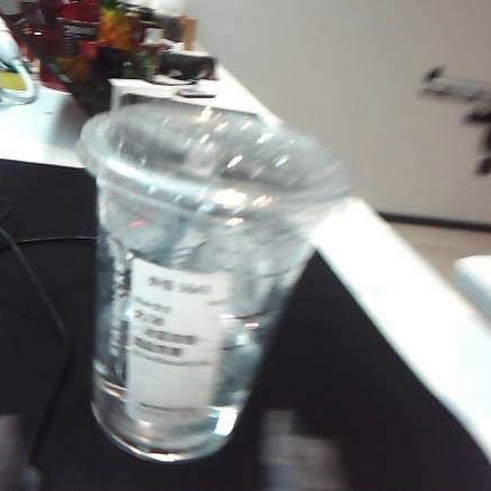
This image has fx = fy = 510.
<question>Along the approach direction, how far must the gripper still advance to reach the cup at 203,287?</question>
<answer>The cup at 203,287 is 6 cm ahead.</answer>
<question>Is the cup at 203,287 sitting left or right of the fingertips?</question>
<answer>Should be right.</answer>
